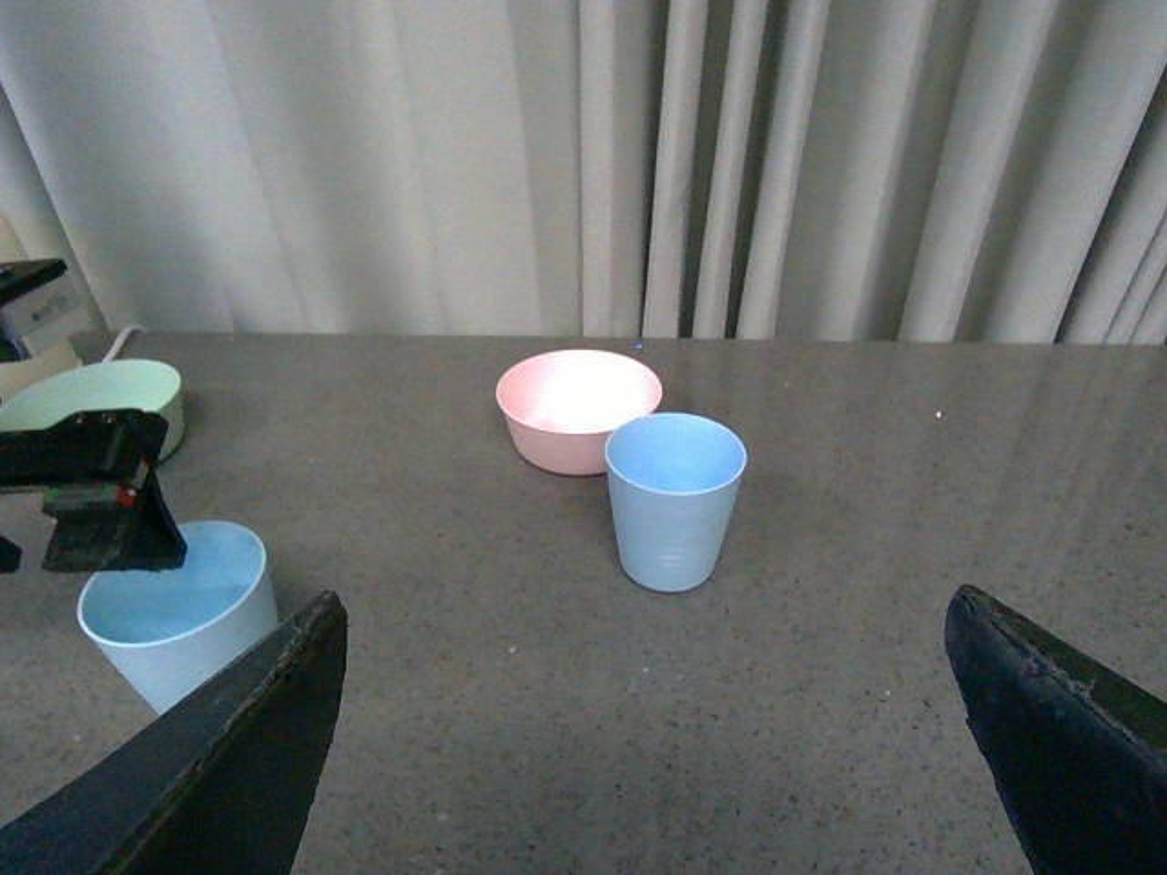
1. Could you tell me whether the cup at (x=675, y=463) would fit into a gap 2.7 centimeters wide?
No.
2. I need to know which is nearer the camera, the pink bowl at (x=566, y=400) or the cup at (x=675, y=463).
The cup, it seems.
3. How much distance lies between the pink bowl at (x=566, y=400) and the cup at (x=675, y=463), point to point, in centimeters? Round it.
Estimated: 16 centimeters.
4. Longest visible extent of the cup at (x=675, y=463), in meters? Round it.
Probably 0.10 meters.
